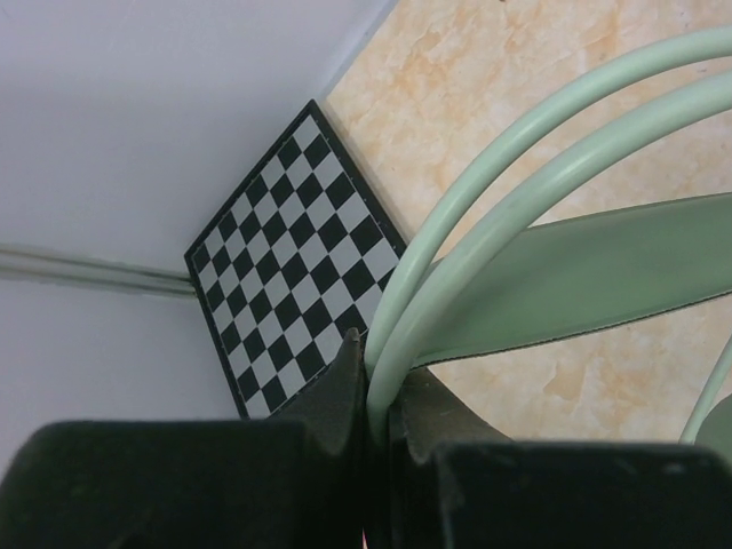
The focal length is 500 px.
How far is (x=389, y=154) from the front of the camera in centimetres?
57.4

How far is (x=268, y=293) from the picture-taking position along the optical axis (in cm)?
63.3

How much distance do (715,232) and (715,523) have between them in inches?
3.45

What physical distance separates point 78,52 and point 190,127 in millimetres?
145

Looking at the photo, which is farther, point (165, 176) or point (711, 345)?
point (165, 176)

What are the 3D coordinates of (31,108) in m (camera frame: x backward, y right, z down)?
(-0.521, -0.348, -0.173)

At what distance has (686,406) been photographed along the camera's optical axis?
1.193 ft

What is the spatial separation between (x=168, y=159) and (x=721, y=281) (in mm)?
653

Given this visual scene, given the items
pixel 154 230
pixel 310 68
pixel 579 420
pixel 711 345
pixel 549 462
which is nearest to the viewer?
pixel 549 462

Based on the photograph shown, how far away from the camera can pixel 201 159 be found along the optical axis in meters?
0.668

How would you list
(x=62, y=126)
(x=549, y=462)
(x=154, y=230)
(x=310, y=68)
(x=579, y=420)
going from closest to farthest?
1. (x=549, y=462)
2. (x=579, y=420)
3. (x=62, y=126)
4. (x=310, y=68)
5. (x=154, y=230)

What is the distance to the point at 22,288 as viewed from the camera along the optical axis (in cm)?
60.7

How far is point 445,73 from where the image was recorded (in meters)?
0.543

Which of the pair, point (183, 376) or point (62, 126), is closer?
point (62, 126)

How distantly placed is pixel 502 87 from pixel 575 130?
0.094 metres

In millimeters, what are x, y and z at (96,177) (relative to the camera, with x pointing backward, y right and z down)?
(-613, -330, -119)

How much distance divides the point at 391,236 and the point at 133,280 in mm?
419

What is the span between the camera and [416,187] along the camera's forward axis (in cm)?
54.4

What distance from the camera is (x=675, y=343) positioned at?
0.374 metres

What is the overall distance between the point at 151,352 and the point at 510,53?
0.570 m

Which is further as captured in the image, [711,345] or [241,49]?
[241,49]

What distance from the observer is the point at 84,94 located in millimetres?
535

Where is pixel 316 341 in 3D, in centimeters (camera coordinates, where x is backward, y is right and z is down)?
(-57.2, -5.7, 7.7)
